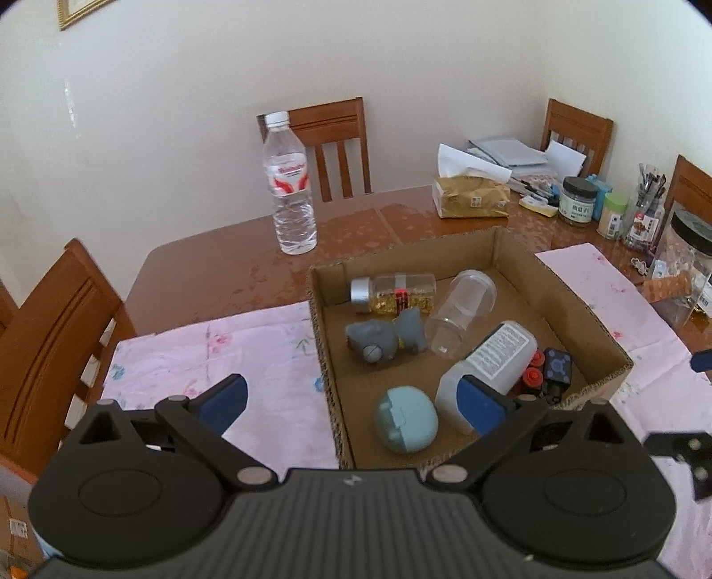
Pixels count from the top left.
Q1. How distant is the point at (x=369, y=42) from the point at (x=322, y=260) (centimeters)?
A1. 98.5 centimeters

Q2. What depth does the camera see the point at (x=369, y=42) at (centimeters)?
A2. 93.7 centimeters

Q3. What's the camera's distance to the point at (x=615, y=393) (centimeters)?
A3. 25.6 centimeters

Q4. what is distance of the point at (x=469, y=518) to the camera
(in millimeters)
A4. 46 millimeters

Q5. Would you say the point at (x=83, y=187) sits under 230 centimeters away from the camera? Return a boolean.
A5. true

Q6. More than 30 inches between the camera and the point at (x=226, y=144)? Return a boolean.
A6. true

